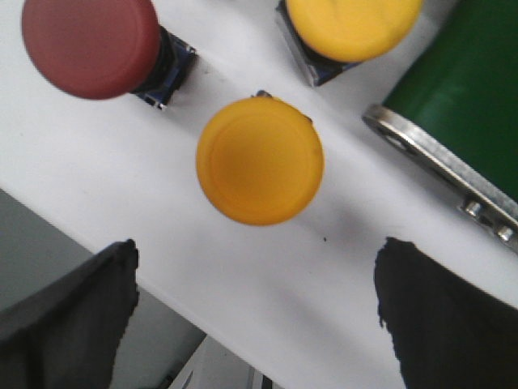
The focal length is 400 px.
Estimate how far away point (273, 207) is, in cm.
11.7
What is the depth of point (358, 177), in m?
0.19
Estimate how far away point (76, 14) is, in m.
0.11
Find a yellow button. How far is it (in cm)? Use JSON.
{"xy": [260, 157], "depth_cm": 11.5}
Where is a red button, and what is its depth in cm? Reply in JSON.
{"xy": [94, 48], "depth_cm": 11.4}
